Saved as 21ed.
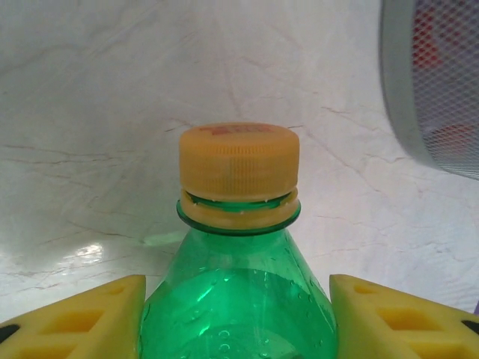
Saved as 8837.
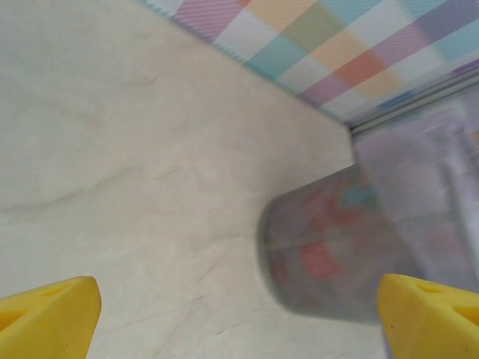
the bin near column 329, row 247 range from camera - 14.6 inches.
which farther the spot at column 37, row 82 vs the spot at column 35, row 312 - The spot at column 37, row 82.
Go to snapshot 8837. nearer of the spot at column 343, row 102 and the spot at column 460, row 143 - The spot at column 460, row 143.
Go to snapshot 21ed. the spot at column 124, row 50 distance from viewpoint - 3.8 inches.
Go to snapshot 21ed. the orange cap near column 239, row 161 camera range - 2.8 inches.
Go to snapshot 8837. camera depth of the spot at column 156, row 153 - 15.6 inches.
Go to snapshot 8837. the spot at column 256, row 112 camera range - 22.4 inches.
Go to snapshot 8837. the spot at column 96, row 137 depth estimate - 13.7 inches.
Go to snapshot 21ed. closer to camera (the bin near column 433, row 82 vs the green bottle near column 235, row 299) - The green bottle.
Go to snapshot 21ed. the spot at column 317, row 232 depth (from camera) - 6.9 inches.
